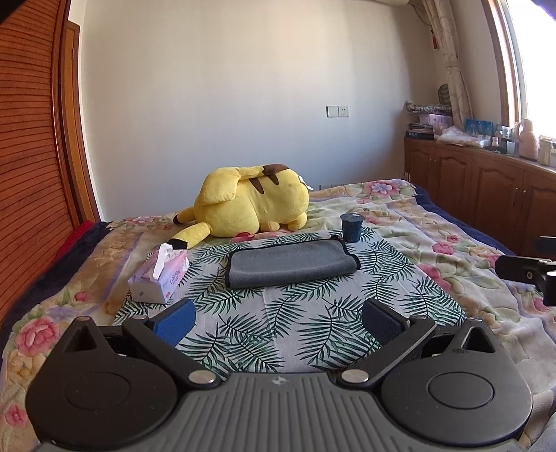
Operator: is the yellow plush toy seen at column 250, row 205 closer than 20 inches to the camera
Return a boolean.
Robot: false
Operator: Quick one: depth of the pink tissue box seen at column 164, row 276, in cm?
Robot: 48.2
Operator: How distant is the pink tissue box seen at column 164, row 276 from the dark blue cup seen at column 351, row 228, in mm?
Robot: 469
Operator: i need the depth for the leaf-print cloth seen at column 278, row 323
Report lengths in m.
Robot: 0.419
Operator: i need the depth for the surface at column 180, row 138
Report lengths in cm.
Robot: 157.9
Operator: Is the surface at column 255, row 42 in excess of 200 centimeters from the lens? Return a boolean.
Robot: false
